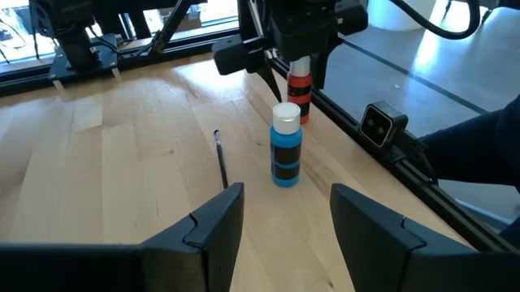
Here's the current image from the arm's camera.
Say the move that gets the fingers lined up with the red bottle at (299,87).
(A) 4 cm left, 1 cm up
(B) 4 cm right, 1 cm up
B
What is the depth gap between the gripper fingertips and the red bottle at (299,87), along the approach direction only?
(A) 56 cm
(B) 27 cm
B
